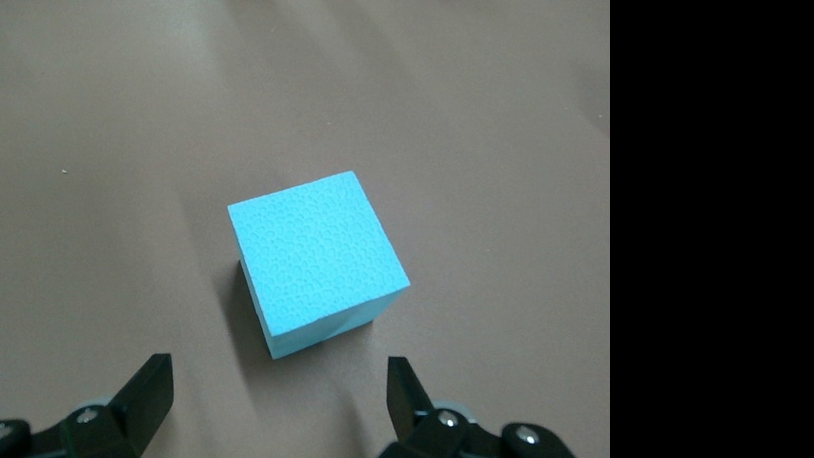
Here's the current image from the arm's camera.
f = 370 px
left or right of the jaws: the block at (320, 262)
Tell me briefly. Looks like right.
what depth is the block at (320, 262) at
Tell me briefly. Roughly 15.0 cm from the viewpoint.
